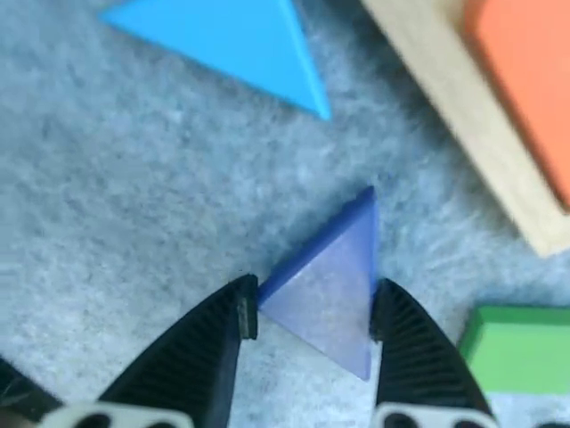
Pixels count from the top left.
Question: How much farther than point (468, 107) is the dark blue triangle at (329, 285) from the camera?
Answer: 2.7 centimeters.

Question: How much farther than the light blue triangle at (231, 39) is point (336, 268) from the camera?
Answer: 2.8 centimeters.

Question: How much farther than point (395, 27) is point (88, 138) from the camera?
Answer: 2.6 centimeters.

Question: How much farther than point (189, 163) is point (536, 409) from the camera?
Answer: 5.1 centimeters.

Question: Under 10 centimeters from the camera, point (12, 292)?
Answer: No.

